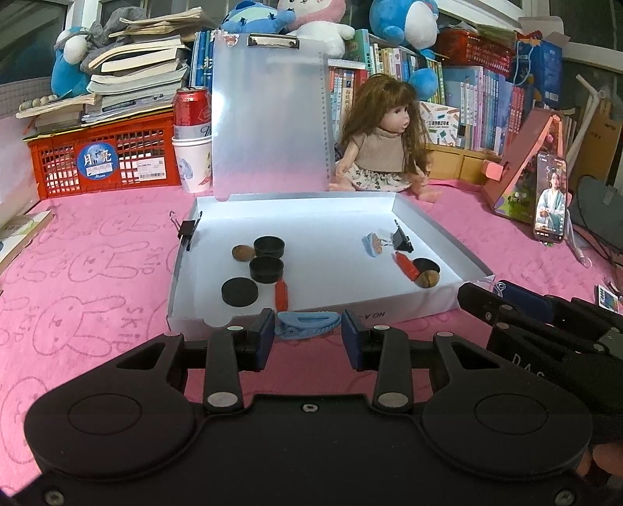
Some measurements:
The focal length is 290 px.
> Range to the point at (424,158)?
Close to 53.4 centimeters.
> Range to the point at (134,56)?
Close to 37.1 centimeters.
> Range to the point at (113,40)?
Close to 39.8 centimeters.
